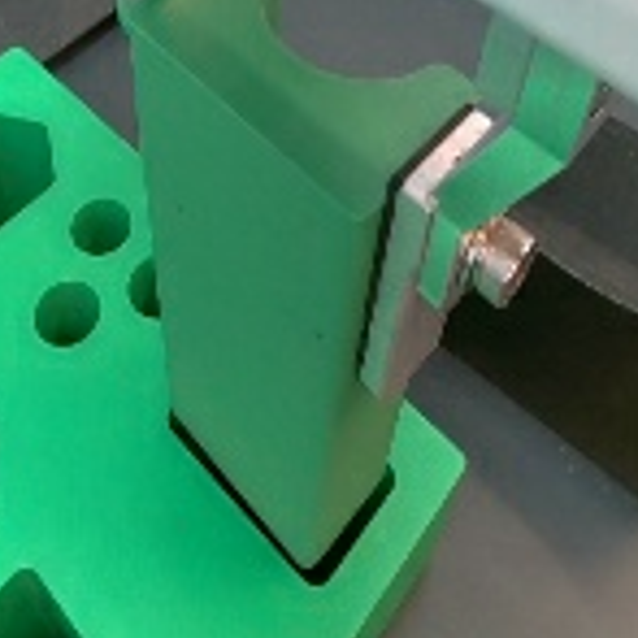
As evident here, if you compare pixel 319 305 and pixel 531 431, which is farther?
pixel 531 431

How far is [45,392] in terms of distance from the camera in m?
0.202

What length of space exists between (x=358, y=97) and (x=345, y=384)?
0.133 ft

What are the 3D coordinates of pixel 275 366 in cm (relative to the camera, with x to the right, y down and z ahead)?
(-0.9, 0.8, 14.4)

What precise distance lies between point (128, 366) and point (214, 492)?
44 millimetres

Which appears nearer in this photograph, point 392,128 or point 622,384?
point 392,128

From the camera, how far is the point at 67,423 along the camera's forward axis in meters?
0.197

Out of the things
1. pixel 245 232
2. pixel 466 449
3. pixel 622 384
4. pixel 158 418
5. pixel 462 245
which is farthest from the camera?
pixel 466 449

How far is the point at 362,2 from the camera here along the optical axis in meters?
0.415

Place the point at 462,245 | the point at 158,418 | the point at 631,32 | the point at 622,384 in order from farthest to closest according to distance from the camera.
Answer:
the point at 622,384 > the point at 158,418 > the point at 462,245 > the point at 631,32

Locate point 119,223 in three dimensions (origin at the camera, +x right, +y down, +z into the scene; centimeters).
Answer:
(-7.5, -2.7, 25.0)

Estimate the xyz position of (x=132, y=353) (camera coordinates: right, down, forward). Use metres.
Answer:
(-0.060, 0.008, 0.212)

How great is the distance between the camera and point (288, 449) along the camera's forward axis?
6.15 inches

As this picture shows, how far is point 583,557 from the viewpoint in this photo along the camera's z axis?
25.0 cm

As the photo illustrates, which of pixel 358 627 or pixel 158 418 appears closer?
pixel 358 627

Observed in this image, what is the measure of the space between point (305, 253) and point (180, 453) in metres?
0.095

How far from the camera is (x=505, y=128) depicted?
0.343 feet

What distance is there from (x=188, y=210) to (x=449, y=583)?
0.149 m

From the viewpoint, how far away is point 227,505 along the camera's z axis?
0.190 metres

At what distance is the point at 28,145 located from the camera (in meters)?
0.270

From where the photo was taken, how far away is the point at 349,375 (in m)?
0.133

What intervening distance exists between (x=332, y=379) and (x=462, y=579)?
13.2cm
